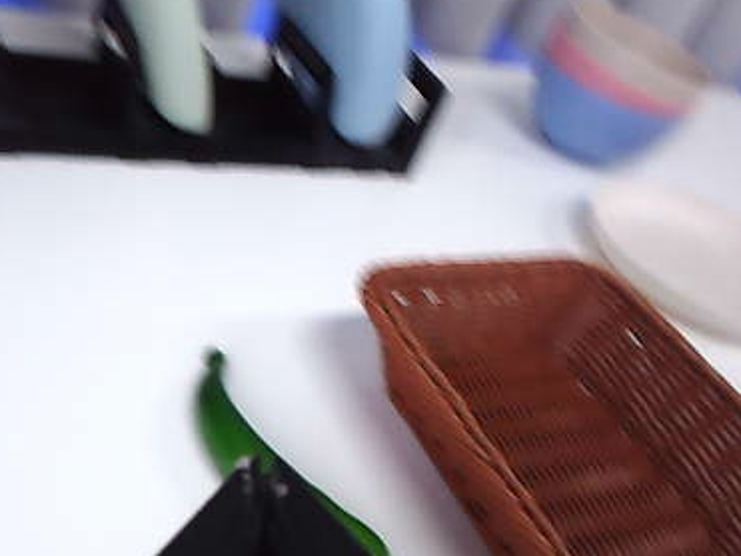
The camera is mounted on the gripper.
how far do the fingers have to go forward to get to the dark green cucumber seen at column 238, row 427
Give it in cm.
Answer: 26.5cm.
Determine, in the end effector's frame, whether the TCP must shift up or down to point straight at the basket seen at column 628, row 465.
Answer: Down.
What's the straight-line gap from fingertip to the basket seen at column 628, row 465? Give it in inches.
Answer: 16.6in.
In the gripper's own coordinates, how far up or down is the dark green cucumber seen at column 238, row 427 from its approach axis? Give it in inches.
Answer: Down 5.1in.
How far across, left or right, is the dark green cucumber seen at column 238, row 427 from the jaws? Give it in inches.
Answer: Left 0.4in.
